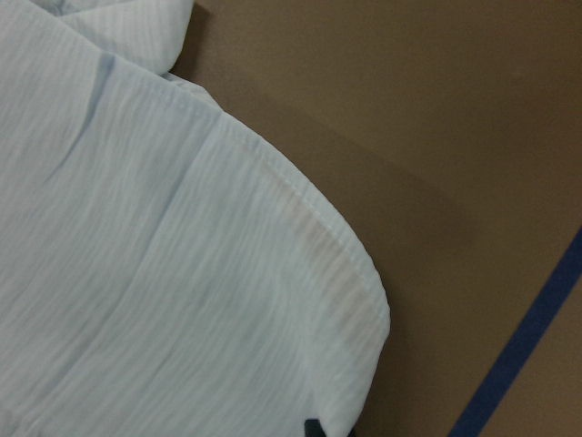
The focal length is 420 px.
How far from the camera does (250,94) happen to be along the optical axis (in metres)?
0.191

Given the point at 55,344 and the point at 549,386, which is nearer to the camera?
the point at 549,386

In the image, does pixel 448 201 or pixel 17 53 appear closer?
pixel 448 201

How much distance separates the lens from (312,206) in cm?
17.0

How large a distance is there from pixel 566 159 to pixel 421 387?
111 millimetres

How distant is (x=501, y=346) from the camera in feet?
0.560

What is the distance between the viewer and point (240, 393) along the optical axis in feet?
0.557

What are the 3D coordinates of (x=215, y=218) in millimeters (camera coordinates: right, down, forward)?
(-34, 0, 187)

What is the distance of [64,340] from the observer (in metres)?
0.188

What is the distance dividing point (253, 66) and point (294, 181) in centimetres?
5.8

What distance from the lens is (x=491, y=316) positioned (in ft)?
0.563

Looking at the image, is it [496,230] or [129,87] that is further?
[129,87]

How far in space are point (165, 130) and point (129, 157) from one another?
20 millimetres

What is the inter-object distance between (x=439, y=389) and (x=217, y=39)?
181mm

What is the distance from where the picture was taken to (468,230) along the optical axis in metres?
0.175

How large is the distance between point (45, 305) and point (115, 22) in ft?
0.442

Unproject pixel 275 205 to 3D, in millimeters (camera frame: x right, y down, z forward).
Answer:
(-7, -5, 177)

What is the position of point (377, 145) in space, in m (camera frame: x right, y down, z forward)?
(0.037, -0.031, 0.182)

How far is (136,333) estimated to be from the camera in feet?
0.604

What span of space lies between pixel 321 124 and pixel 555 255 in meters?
0.111

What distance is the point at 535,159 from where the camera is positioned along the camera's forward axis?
174 millimetres
